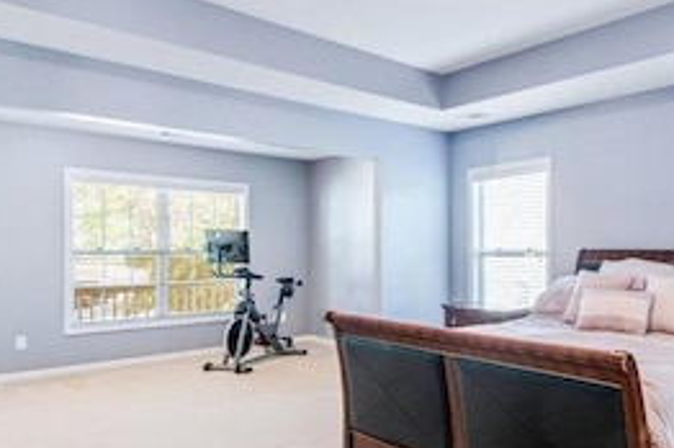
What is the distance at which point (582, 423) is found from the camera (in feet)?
6.35

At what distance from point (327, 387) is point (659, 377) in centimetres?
370

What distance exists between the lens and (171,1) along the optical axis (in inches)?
154

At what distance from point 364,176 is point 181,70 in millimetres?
2729

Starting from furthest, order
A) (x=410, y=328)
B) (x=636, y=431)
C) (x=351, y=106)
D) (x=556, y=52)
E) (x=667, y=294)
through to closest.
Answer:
(x=351, y=106) > (x=556, y=52) > (x=667, y=294) > (x=410, y=328) > (x=636, y=431)

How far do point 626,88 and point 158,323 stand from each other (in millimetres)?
5314

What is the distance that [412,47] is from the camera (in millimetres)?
4704

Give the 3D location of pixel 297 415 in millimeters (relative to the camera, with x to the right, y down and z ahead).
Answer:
(-243, 1421, 4708)

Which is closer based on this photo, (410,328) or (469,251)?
(410,328)

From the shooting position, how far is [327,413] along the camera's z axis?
474 cm

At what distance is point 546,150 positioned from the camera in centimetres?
531

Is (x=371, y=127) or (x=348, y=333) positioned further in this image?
(x=371, y=127)

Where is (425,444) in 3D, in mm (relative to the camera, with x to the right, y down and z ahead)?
(404, 954, 2663)

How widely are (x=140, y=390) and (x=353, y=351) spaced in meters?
3.33

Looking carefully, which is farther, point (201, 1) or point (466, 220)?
point (466, 220)

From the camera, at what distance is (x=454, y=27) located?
425cm

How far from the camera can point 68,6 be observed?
3.61 meters

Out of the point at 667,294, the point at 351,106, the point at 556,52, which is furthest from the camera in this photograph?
the point at 351,106

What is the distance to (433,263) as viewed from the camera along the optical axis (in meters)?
6.24

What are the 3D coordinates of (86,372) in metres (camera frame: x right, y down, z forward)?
(-2.36, 1.48, 6.66)

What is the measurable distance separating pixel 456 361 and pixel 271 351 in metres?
5.07

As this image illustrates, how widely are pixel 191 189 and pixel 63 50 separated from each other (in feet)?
10.8

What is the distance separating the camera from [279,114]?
5247 mm
